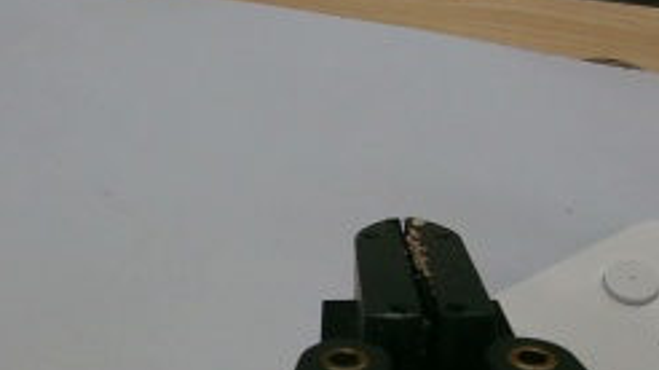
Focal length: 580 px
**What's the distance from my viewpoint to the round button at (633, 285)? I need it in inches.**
The round button at (633, 285) sits about 6.6 in away.

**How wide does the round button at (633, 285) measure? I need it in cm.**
Approximately 1.5 cm.

